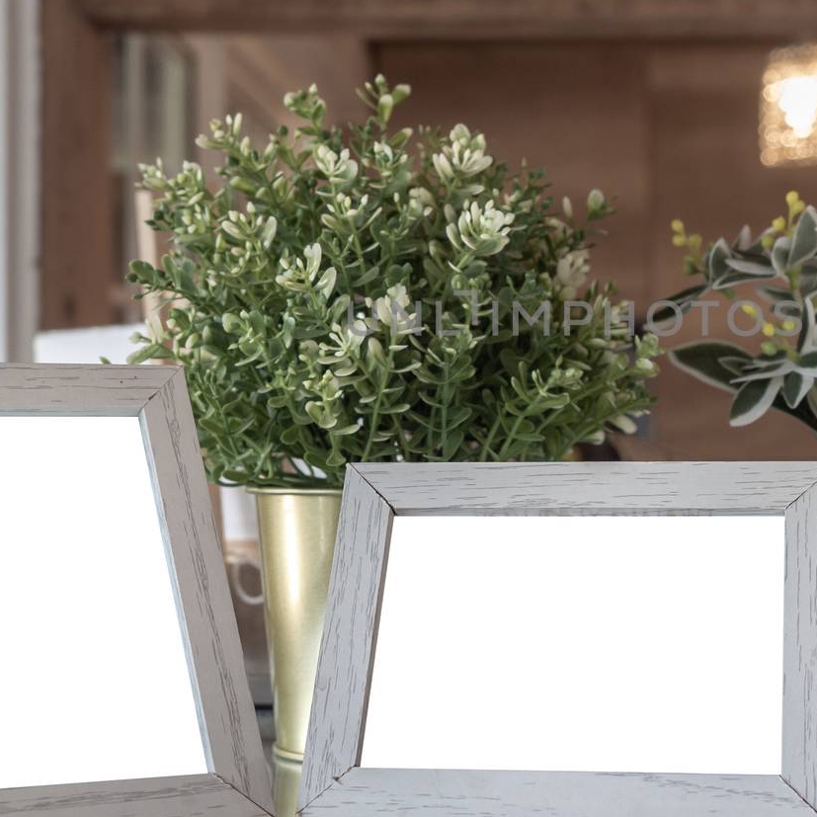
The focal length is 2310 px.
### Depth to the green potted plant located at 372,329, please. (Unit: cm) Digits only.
91.2

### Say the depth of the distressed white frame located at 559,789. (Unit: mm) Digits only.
862

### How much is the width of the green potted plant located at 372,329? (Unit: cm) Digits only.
20.7

